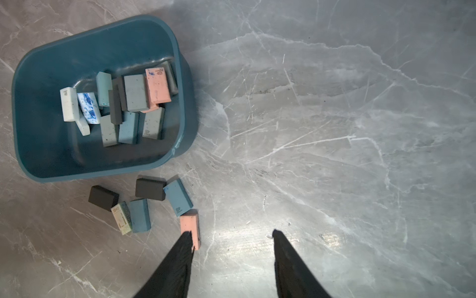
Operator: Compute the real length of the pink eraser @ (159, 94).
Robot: about 46 millimetres
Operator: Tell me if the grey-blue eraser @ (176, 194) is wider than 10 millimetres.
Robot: yes
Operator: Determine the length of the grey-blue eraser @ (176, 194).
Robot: about 44 millimetres
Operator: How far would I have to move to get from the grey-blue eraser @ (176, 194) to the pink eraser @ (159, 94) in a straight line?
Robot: about 130 millimetres
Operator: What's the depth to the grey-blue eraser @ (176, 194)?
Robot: about 238 millimetres
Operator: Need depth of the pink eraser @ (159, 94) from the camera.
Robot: about 226 millimetres
